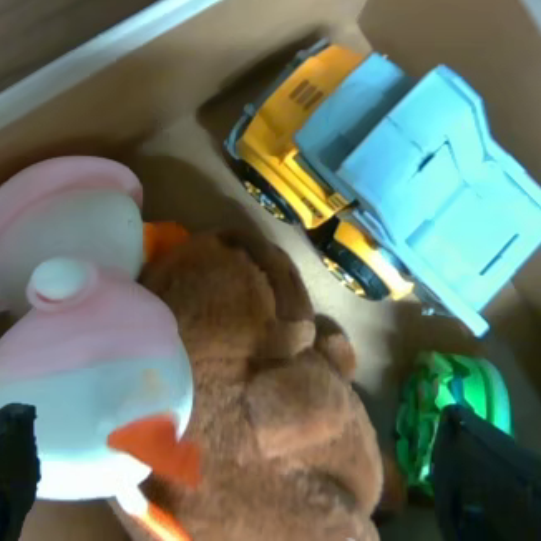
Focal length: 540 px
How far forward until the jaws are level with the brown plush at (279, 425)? Roughly 4.0 cm ahead of the tips.
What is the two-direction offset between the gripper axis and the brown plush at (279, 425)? Shift 1.5 cm to the right and 3.8 cm down.
